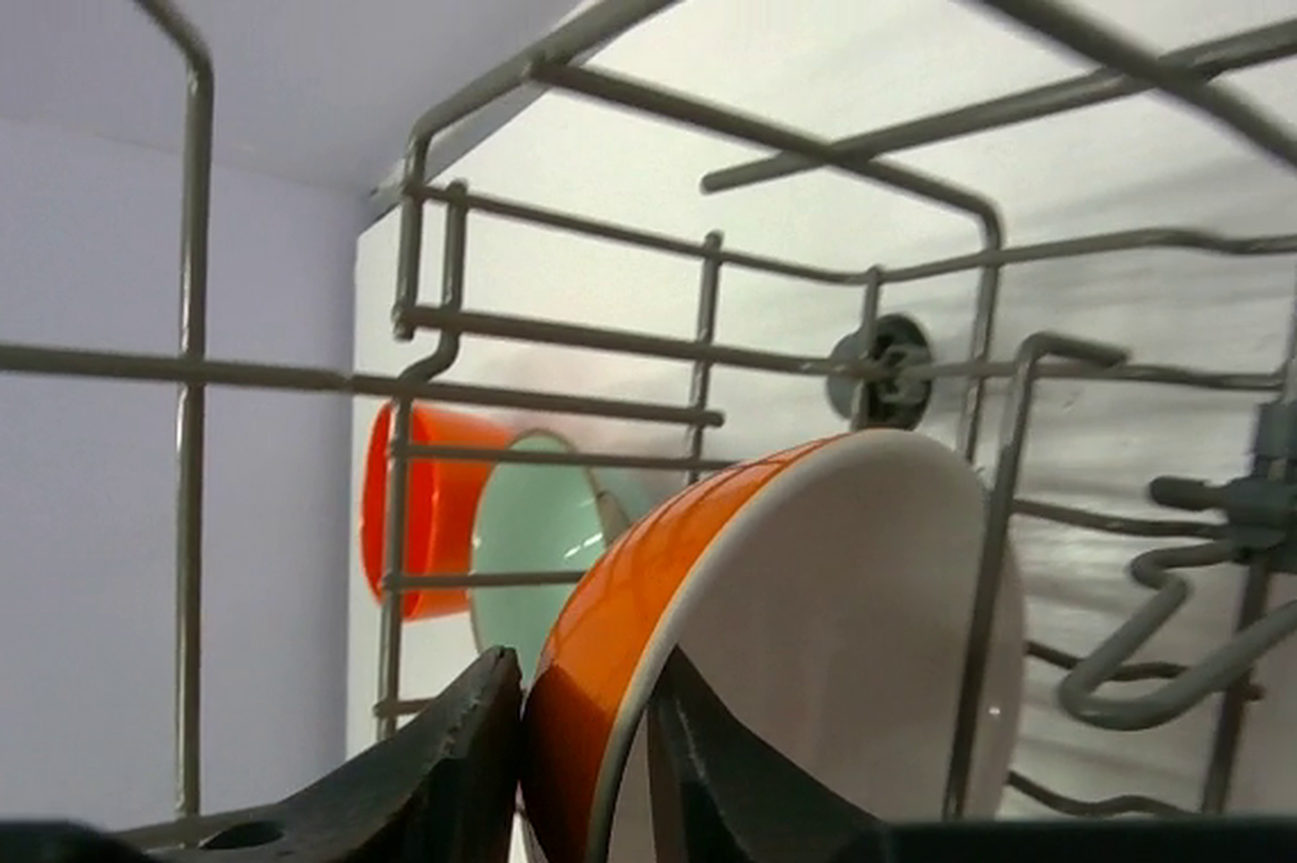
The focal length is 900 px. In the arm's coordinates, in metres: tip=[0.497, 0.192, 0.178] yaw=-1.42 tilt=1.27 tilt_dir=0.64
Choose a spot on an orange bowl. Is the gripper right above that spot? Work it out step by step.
Orange bowl: pixel (841, 655)
Spot straight below the gripper: (899, 659)
Offset right in the picture ≈ -0.008 m
Offset up in the picture ≈ 0.001 m
Picture right, in the arm's axes = (cos(yaw), sin(yaw)) = (cos(-1.42), sin(-1.42)) = (0.150, -0.989)
Picture up, in the arm's axes = (-sin(yaw), cos(yaw)) = (0.989, 0.150)
Move = offset right * picture right + offset up * picture up = -0.008 * (0.150, -0.989) + 0.001 * (0.989, 0.150) = (0.000, 0.008) m
Target = tip + move = (0.497, 0.192) + (0.000, 0.008) = (0.497, 0.200) m
Distance to move = sqrt(0.000^2 + 0.008^2) = 0.008 m
Lined up (within 0.02 m)? 0.008 < 0.02, so yes
